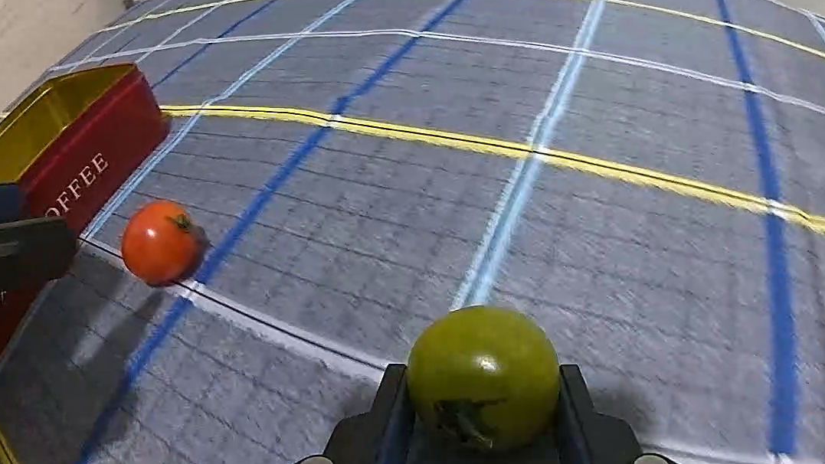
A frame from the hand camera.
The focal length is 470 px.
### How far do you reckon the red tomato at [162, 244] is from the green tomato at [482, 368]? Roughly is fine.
13 centimeters

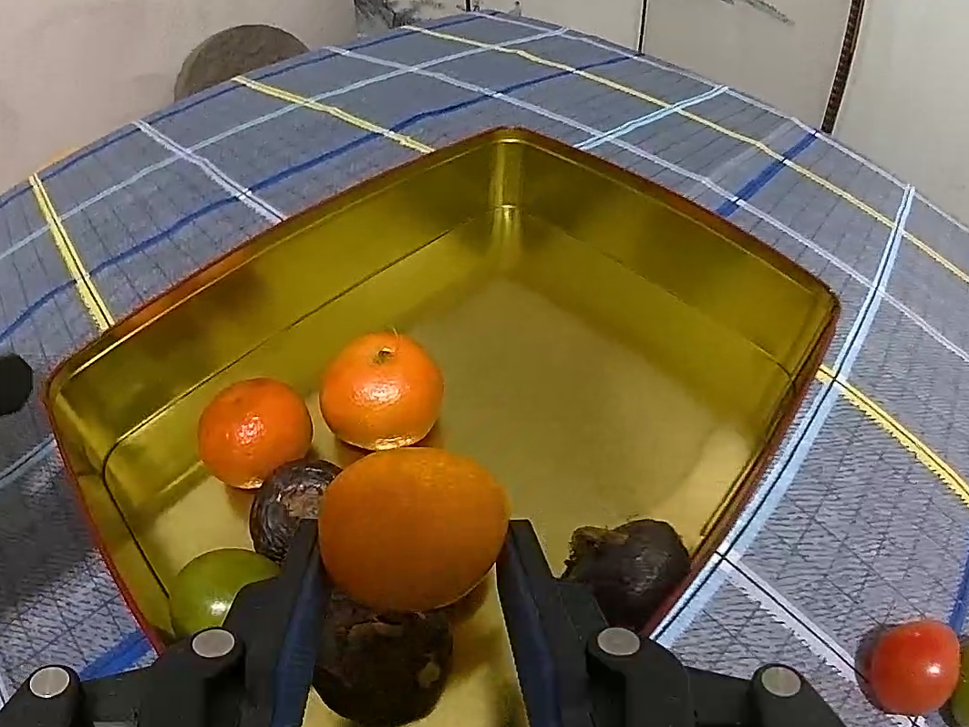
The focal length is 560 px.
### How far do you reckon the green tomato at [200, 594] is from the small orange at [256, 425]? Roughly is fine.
6 centimeters

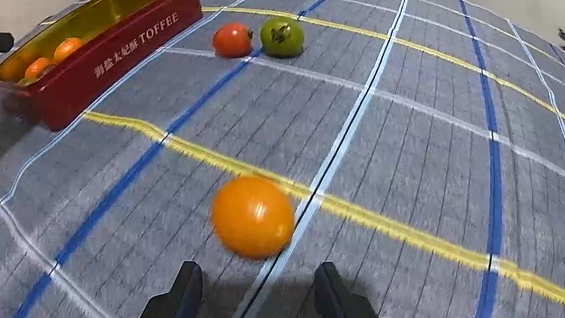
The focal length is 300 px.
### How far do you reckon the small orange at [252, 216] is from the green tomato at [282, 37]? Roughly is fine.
17 centimeters

